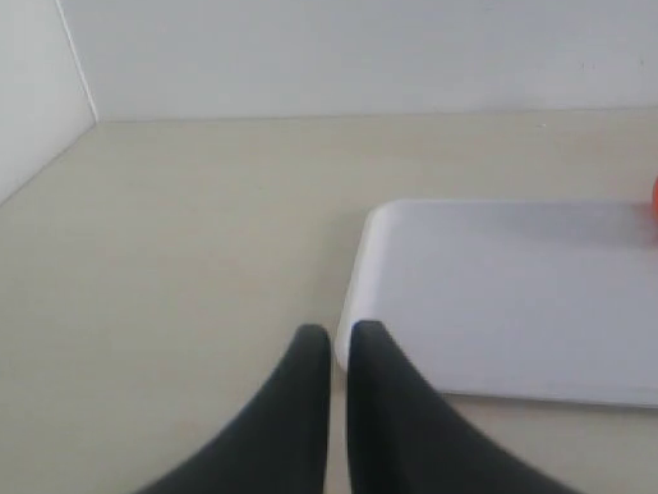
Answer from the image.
Would advancing the gripper 40 cm along its pointing direction carry the fingertips beyond the point level with the tray at (541, 301)?
Answer: Yep.
Horizontally in the image, which side of the tray at (541, 301) is the gripper on?
Answer: Left.
